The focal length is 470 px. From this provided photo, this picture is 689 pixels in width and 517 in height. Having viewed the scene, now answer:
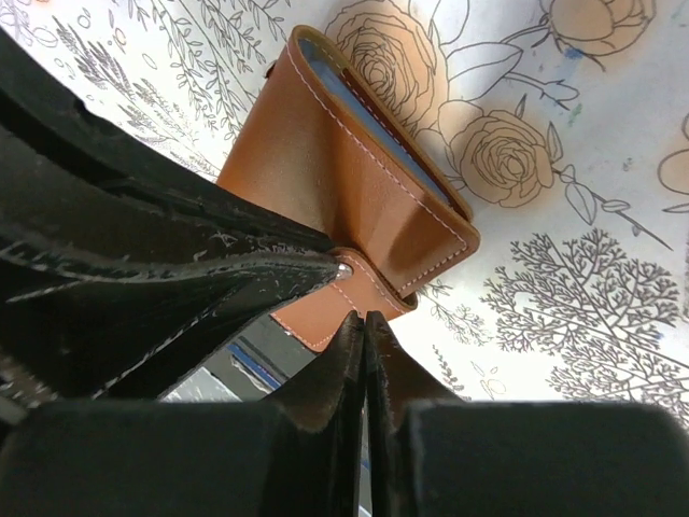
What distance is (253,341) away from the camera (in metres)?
0.274

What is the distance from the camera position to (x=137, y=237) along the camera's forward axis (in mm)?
85

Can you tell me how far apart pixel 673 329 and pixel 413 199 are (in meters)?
0.076

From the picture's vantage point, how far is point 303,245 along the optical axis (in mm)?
136

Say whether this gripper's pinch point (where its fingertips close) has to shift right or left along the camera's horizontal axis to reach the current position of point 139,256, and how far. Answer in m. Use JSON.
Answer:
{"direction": "left", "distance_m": 0.042}

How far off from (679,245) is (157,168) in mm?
121

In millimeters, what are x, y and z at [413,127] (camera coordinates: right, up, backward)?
(20, 37, -131)

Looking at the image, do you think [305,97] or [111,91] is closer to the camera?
[305,97]

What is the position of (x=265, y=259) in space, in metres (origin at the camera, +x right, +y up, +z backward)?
(-0.020, 0.000, -0.118)

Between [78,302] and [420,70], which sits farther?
[420,70]

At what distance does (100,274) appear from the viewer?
74mm

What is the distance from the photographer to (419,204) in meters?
0.126

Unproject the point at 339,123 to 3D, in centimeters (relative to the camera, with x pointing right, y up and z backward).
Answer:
(-0.1, 3.6, -12.5)

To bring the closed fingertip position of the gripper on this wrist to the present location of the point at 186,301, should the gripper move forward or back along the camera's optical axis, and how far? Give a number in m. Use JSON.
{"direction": "back", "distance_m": 0.034}

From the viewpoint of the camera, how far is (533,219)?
12.5 cm

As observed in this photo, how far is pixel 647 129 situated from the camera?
97 mm

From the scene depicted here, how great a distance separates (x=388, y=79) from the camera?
0.128m

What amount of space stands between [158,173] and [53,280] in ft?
0.114

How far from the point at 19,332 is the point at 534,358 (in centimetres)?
14.0

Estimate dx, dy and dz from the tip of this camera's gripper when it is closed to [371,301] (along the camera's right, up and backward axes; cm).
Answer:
(0.3, 0.5, -1.4)

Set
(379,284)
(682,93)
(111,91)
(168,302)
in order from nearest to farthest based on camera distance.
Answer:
1. (682,93)
2. (168,302)
3. (379,284)
4. (111,91)

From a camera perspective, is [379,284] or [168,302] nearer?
[168,302]

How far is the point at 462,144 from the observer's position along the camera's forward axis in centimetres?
12.5

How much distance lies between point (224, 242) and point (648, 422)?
0.300 ft

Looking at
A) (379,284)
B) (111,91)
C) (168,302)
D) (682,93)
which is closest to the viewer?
(682,93)

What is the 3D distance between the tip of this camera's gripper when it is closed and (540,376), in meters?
0.064

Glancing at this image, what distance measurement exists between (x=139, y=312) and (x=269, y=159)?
6.2cm
